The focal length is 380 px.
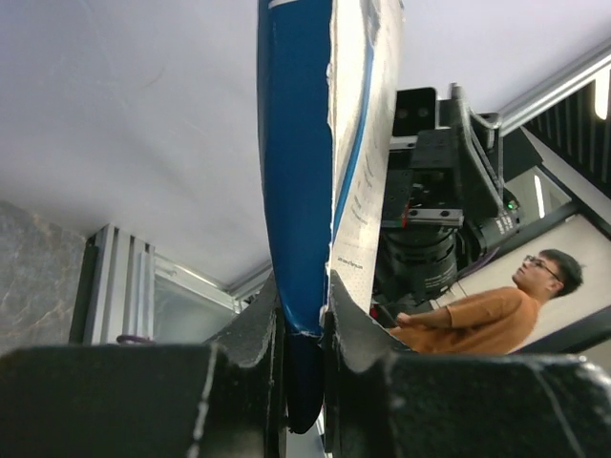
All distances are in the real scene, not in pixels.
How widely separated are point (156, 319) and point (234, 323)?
1.755 feet

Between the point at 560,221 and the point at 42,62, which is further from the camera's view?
the point at 560,221

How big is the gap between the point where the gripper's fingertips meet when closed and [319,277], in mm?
43

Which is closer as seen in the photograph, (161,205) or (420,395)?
(420,395)

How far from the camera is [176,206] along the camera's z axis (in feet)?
1.99

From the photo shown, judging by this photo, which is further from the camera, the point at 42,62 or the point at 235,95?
the point at 235,95

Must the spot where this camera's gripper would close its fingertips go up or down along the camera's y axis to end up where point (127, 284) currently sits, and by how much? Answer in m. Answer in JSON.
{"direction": "down", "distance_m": 0.063}

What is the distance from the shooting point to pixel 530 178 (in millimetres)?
4246

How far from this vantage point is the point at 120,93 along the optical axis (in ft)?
1.49

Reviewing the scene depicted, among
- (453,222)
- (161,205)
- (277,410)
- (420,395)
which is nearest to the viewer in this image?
(420,395)

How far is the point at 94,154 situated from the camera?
0.50 m

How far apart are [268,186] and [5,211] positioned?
505 mm

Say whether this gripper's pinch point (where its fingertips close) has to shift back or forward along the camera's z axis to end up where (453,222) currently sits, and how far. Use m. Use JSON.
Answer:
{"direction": "forward", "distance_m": 0.097}

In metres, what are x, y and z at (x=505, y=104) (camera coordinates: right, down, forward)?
(0.335, -0.217, 0.638)

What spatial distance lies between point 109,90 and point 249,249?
37.2 centimetres

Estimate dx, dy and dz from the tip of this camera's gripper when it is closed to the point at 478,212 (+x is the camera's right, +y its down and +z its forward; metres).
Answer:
(0.100, -0.029, 0.069)

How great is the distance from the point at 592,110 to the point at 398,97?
3.90m

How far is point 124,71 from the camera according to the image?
438 millimetres

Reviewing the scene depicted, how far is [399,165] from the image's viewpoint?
298 millimetres

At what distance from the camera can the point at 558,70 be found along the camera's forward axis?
61.6 cm

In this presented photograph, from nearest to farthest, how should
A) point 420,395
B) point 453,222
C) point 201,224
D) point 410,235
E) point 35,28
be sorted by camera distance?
point 420,395 < point 453,222 < point 410,235 < point 35,28 < point 201,224

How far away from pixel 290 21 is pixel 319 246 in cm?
6.1

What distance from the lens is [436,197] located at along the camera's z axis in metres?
0.27

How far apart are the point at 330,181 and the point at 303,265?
0.03m

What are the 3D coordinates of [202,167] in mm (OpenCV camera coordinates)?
(-164, -96, 567)

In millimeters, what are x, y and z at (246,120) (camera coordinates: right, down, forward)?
(-91, -156, 531)

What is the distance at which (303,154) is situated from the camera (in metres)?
0.10
